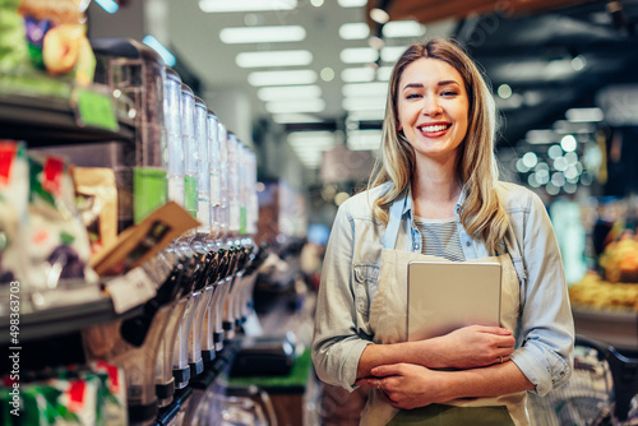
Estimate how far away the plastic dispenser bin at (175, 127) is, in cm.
146.1
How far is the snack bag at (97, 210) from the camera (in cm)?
116.6
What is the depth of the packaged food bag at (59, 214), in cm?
98.3
